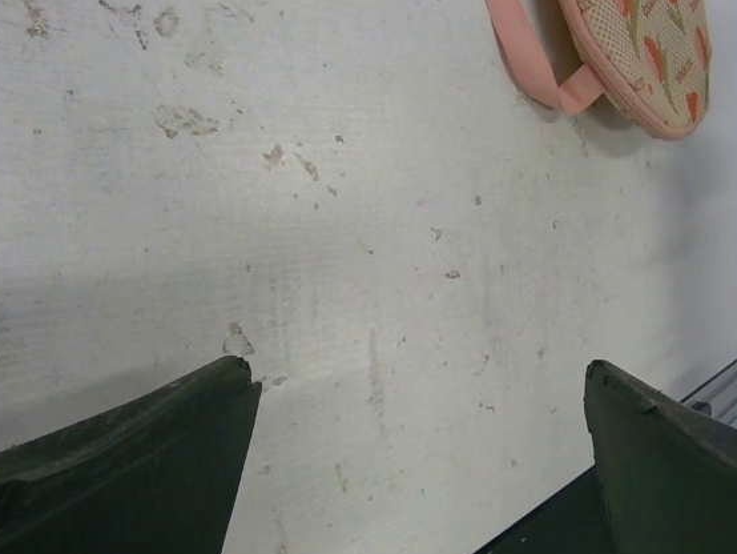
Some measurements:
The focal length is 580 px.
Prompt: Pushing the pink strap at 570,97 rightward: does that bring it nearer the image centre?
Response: no

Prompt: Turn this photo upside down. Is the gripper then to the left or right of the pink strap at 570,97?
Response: right

